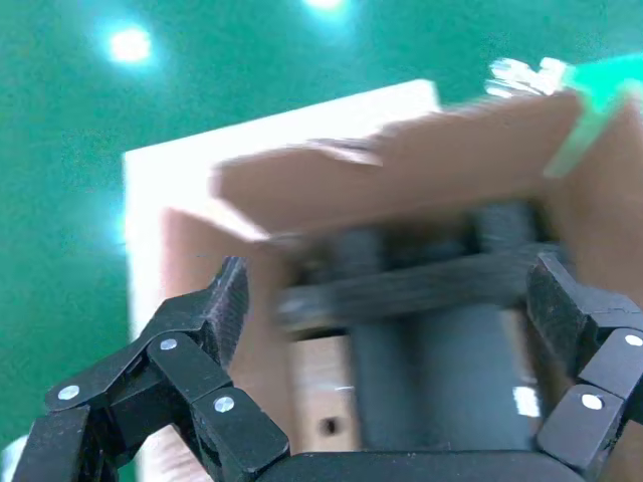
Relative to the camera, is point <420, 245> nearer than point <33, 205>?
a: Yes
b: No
a

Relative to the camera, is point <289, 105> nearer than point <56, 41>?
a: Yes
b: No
a

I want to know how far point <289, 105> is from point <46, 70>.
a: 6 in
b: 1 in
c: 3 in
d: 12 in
d

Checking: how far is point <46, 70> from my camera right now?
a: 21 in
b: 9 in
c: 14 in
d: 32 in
a

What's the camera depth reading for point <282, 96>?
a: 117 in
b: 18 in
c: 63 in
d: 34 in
b

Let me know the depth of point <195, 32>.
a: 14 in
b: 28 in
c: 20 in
c

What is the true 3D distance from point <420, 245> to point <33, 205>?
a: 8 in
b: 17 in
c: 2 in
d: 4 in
b

